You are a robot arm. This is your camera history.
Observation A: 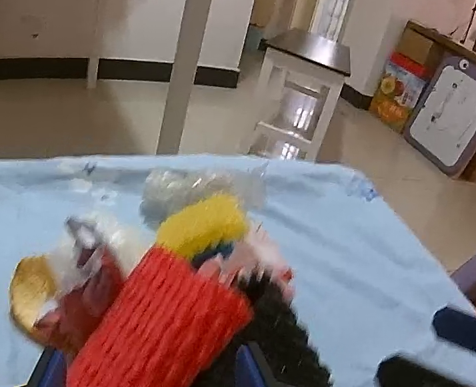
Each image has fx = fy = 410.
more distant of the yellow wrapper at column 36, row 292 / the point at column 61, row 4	point at column 61, row 4
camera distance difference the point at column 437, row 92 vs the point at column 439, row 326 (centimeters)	219
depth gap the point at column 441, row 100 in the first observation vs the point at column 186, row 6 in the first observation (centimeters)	158
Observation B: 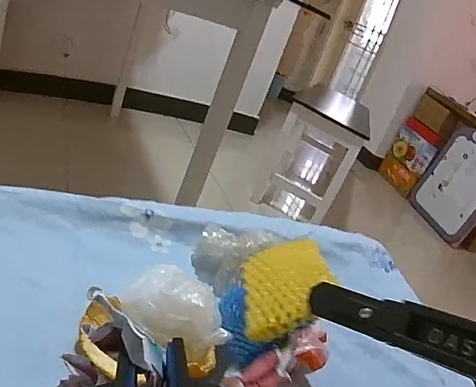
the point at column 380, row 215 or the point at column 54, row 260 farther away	point at column 380, row 215
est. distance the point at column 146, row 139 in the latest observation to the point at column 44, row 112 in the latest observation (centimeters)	48
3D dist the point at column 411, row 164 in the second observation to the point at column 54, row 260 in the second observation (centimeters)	276
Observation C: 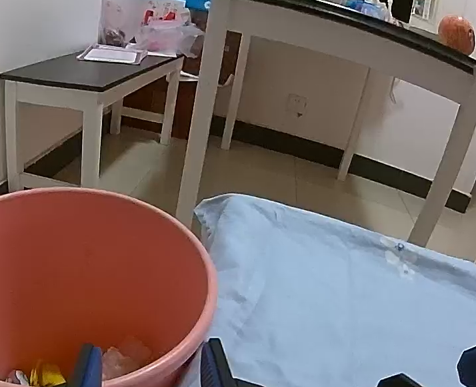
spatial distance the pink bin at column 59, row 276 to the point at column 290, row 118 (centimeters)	184
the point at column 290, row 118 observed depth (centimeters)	209
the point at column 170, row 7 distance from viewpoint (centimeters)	178
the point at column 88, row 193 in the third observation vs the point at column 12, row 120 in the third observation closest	point at column 88, row 193 in the third observation
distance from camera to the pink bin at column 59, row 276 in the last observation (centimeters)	36
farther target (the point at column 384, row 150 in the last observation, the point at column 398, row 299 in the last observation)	point at column 384, row 150 in the last observation
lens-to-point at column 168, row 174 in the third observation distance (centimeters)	163
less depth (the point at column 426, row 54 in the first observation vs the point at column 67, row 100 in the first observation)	point at column 67, row 100 in the first observation
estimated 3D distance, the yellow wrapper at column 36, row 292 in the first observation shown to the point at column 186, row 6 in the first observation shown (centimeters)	72
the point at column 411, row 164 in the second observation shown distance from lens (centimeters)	268
